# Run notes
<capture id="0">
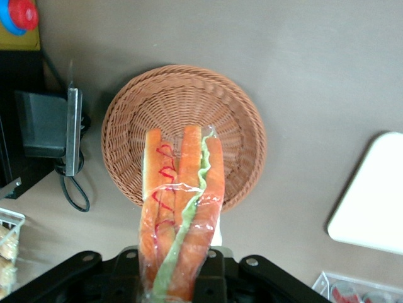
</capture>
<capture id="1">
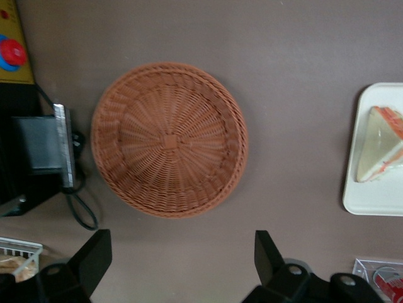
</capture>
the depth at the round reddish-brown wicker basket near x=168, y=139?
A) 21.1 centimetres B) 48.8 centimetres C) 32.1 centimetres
B

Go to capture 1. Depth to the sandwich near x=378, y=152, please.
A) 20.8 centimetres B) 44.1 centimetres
B

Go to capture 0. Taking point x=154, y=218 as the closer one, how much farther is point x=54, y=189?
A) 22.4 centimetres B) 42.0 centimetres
B

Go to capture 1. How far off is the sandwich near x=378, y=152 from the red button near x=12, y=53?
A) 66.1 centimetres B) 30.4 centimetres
A

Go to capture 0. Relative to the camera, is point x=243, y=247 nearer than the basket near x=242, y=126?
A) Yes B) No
B

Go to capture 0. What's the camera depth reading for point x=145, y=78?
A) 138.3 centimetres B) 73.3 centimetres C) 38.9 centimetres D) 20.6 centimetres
C

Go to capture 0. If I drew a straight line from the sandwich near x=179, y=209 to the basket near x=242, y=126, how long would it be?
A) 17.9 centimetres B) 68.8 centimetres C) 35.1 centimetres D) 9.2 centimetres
C

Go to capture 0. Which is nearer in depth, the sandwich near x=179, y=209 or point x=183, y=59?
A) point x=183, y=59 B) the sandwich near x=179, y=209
B

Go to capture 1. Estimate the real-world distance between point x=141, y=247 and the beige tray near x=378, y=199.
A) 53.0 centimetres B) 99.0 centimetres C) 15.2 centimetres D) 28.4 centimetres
A

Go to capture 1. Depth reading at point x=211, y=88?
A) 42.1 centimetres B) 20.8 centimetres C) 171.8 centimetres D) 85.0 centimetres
A

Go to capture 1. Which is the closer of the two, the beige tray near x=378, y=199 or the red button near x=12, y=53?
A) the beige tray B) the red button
B

